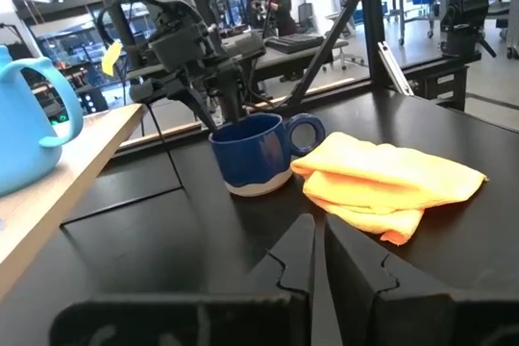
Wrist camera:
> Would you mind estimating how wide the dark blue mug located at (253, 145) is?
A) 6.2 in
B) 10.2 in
A
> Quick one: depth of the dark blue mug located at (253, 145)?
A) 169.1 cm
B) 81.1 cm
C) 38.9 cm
C
